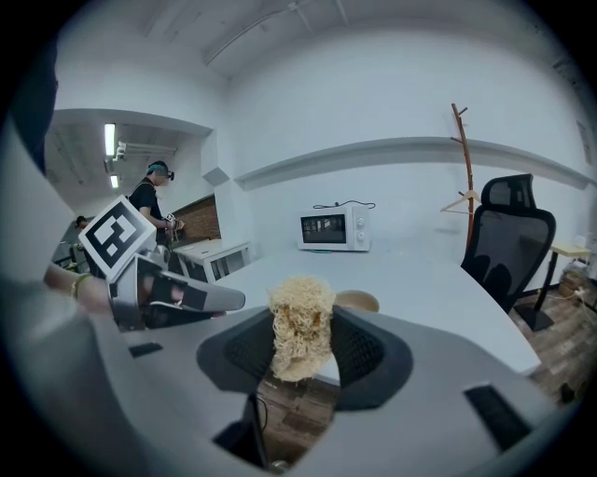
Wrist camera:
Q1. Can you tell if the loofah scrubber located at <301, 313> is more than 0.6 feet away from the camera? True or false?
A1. false

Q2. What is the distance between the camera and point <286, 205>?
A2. 4.8 feet

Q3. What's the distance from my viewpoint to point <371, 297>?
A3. 1.0 feet

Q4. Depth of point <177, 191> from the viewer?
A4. 8.3 feet

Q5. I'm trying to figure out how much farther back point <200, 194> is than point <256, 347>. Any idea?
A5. 6.6 feet

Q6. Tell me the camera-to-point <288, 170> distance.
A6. 4.5 feet

